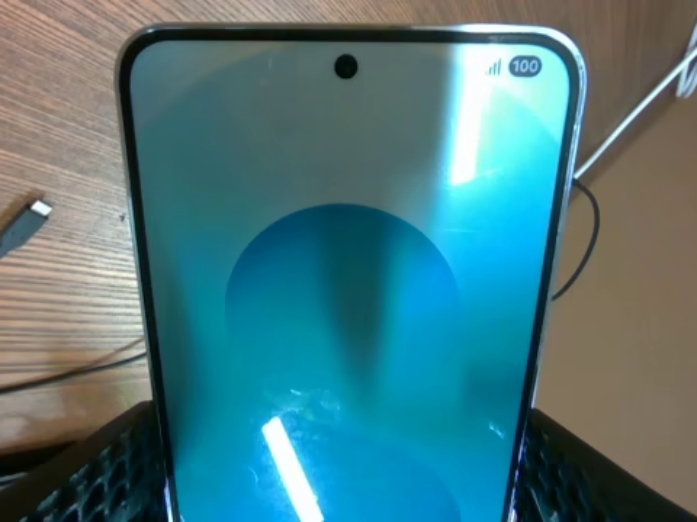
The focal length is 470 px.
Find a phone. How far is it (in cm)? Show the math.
Pixel: (349, 152)
Endpoints: (138, 273), (552, 273)
Span in pixels = 552 − 138 = 414 px
True span ≈ 7.2 cm
Distance = focal length × true span ÷ span in pixels = 470 × 7.2 ÷ 414 = 8.2 cm
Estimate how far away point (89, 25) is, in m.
0.198
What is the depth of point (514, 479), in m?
0.092
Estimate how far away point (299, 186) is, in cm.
7.7
